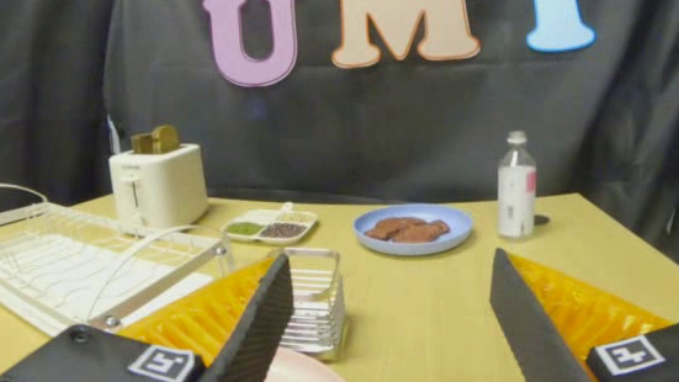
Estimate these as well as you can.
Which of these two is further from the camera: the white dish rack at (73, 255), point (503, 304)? the white dish rack at (73, 255)
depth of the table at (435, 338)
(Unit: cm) 38.6 centimeters
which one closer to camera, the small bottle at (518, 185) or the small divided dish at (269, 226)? the small bottle
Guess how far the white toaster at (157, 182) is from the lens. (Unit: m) 0.669 meters
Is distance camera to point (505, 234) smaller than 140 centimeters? yes
